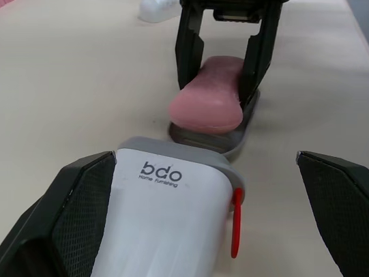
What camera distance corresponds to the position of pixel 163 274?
0.309 feet

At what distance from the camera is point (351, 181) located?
72 millimetres

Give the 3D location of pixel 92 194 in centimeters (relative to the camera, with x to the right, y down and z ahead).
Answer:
(-2.7, 1.7, 7.9)

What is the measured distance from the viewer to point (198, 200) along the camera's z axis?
115 mm

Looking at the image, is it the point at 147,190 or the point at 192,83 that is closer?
the point at 147,190

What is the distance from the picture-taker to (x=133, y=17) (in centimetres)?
35.8

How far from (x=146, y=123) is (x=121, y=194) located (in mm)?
85

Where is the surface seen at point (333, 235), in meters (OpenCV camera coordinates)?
(0.045, 0.029, 0.080)

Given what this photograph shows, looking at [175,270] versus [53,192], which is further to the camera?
[175,270]

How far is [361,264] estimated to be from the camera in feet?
0.220

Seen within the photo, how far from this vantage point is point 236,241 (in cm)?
11.7

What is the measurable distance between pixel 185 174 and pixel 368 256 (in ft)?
0.246

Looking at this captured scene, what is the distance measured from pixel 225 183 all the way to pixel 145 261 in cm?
5.0

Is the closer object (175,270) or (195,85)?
(175,270)

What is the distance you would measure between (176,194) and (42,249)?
0.065m

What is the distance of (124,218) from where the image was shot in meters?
0.108

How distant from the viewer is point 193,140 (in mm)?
180
